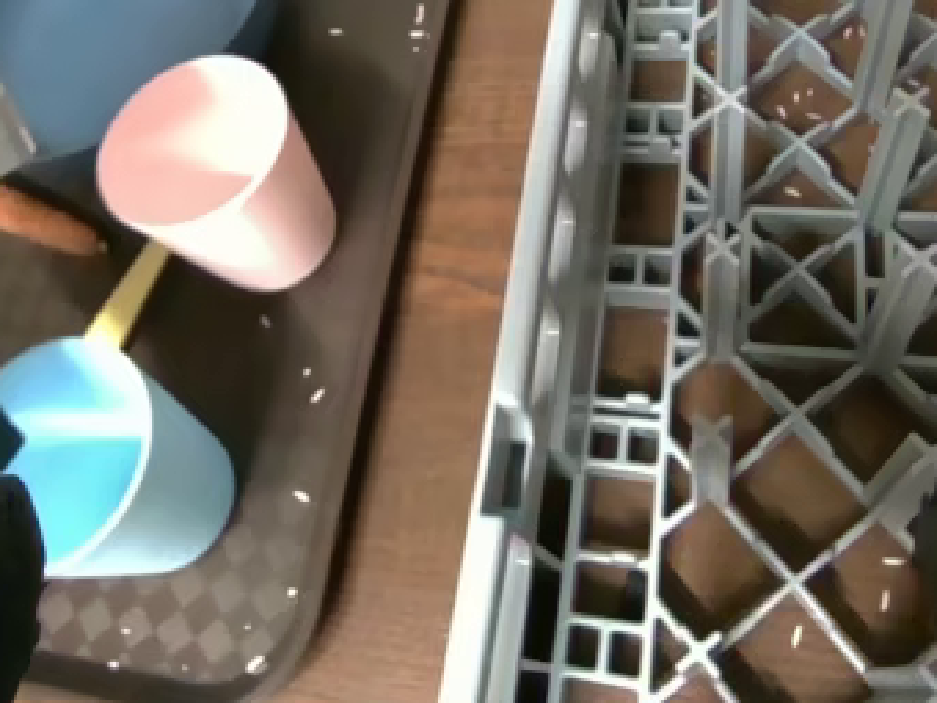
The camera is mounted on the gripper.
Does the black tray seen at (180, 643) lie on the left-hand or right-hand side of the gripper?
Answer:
left
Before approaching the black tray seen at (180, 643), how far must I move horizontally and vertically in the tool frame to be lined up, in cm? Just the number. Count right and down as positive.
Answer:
-10.6, 20.9
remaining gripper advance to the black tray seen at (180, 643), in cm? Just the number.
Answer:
16.3
